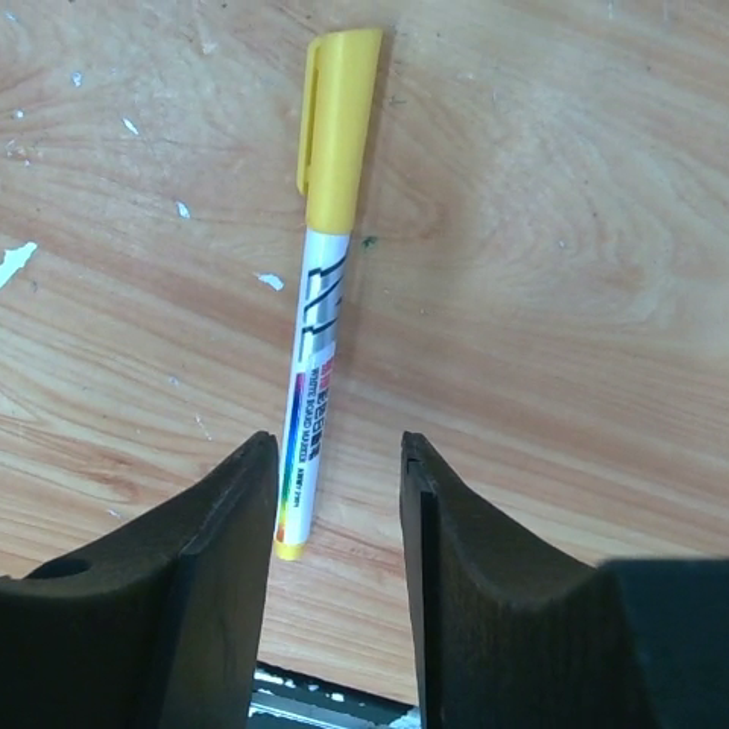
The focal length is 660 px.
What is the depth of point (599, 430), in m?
0.177
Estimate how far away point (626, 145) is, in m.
0.141
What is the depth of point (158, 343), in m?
0.169
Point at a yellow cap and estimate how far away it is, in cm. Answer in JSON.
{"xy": [340, 53], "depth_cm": 12.7}
